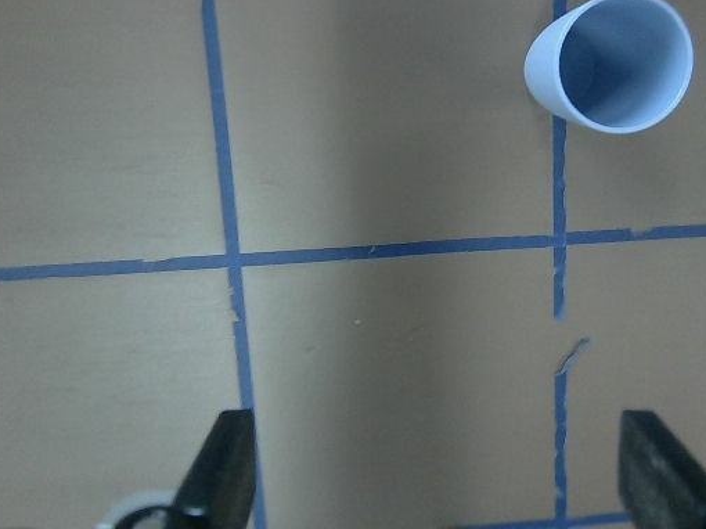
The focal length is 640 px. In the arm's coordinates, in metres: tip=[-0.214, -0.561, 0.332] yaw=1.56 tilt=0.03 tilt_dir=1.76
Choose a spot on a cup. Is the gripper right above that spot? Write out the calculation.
Cup: at (608, 65)
Going straight down, the gripper lands at: (388, 229)
Offset right in the image ≈ 0.158 m
Offset up in the image ≈ 0.116 m
Image right, in the arm's axes = (cos(yaw), sin(yaw)) = (cos(1.56), sin(1.56)) = (0.011, 1.000)
Image up, in the arm's axes = (-sin(yaw), cos(yaw)) = (-1.000, 0.011)
Move = offset right × image right + offset up × image up = 0.158 × (0.011, 1.000) + 0.116 × (-1.000, 0.011) = (-0.114, 0.159) m
Goal = tip + move = (-0.214, -0.561) + (-0.114, 0.159) = (-0.328, -0.402) m
Length of the move = √((-0.114)² + 0.159²) = 0.196 m
Lined up (within 0.02 m)? 0.196 ≥ 0.02, so no
